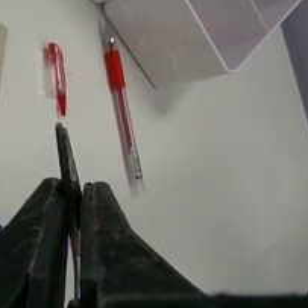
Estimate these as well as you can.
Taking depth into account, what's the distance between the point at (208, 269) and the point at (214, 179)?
0.082 m
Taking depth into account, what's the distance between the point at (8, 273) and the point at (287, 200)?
0.598 m
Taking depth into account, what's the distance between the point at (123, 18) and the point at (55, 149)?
0.125 m
